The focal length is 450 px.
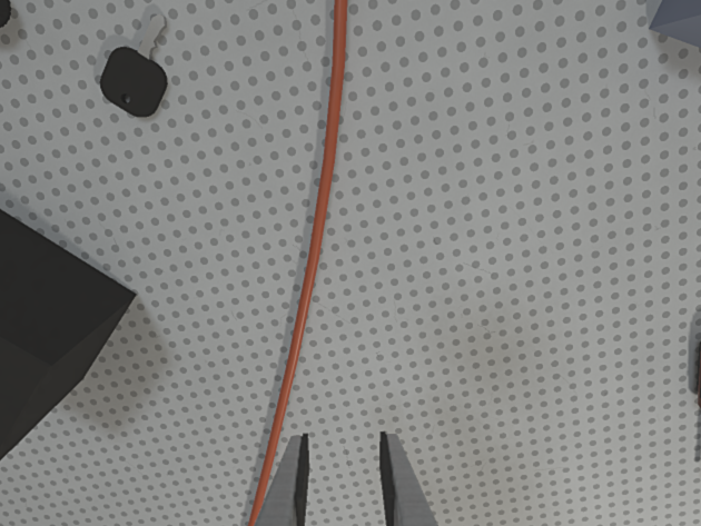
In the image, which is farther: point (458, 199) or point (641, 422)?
point (641, 422)

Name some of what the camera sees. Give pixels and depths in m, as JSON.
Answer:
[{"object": "key", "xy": [136, 75], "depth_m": 0.194}]

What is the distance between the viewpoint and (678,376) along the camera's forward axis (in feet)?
0.800

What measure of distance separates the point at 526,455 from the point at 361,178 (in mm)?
190

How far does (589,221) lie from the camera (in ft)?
0.710

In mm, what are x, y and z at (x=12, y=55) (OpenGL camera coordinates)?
(-149, 92, -196)

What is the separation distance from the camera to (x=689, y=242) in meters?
0.219

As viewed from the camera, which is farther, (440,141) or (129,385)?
(129,385)

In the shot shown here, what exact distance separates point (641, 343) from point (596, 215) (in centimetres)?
7.8

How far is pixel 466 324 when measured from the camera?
0.773ft

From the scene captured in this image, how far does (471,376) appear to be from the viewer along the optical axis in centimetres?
24.6

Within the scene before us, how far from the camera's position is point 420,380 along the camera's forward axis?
248mm

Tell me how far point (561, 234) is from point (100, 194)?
0.740 ft

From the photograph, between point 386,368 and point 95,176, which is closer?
point 95,176

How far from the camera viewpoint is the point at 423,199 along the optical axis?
214mm

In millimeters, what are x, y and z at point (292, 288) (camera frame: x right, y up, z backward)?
(-30, -13, -231)

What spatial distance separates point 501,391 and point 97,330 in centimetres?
20.9

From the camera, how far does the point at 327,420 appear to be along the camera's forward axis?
258 millimetres
